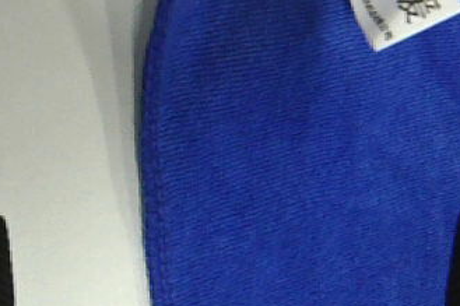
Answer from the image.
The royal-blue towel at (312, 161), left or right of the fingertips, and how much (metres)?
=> Right 0.024 m
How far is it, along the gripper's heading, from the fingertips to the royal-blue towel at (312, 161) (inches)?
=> 2.7 in
